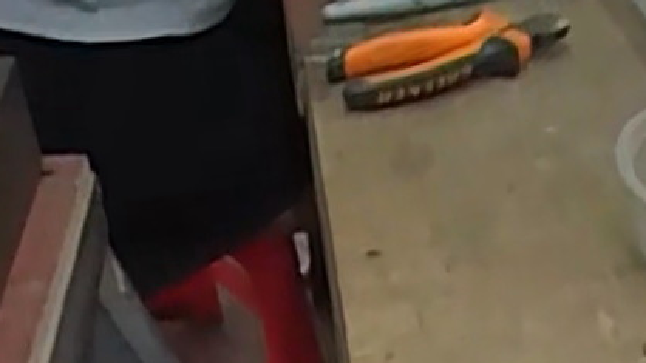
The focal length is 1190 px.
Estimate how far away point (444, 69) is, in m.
0.713
